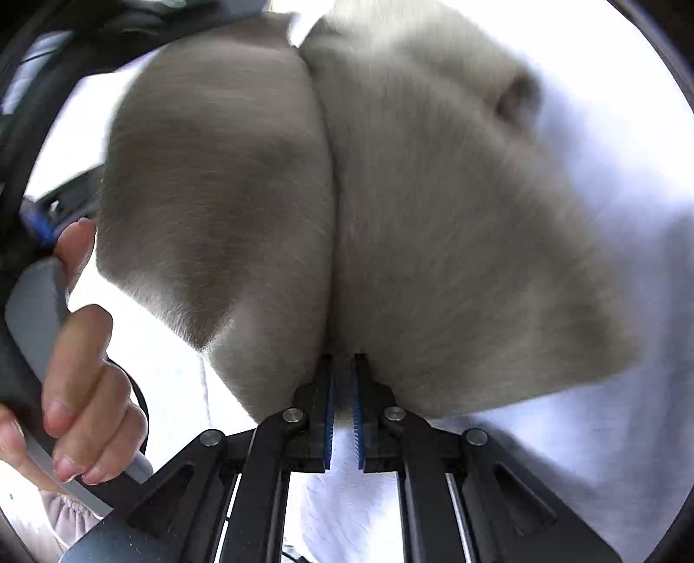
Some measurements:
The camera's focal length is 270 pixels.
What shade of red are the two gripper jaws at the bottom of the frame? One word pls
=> Black
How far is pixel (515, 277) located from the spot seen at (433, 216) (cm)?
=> They're about 4cm apart.
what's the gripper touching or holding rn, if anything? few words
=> a grey-brown piece of fabric
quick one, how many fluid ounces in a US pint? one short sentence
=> A US pint is 16 US fluid ounces.
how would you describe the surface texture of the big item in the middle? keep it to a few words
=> soft and slightly fuzzy
